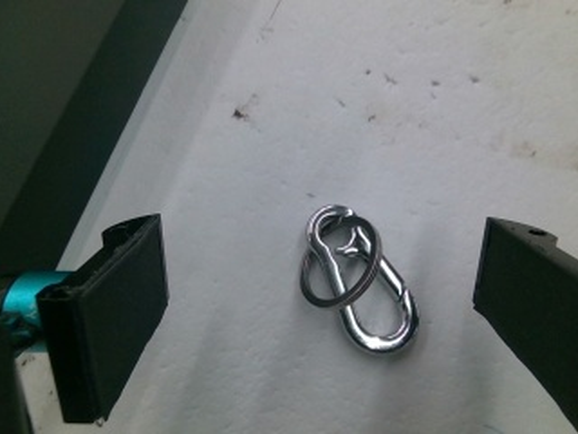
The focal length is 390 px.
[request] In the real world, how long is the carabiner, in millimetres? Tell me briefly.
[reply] Roughly 47 mm at its longest.
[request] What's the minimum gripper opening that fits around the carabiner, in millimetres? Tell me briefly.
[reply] Looks like 27 mm.
